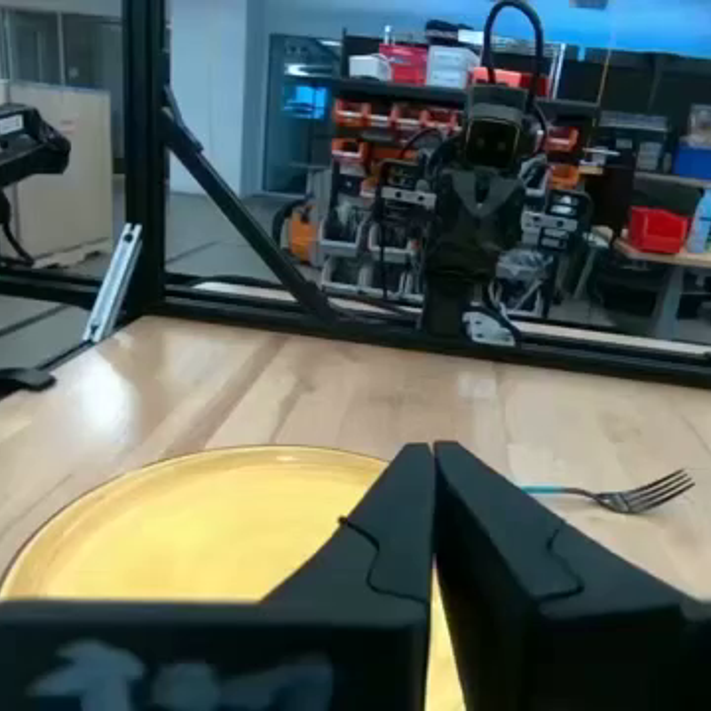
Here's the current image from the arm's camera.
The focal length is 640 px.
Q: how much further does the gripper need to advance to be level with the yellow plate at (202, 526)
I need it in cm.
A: 22.5 cm.
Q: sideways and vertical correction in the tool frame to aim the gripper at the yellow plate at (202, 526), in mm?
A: Left 108 mm, down 171 mm.
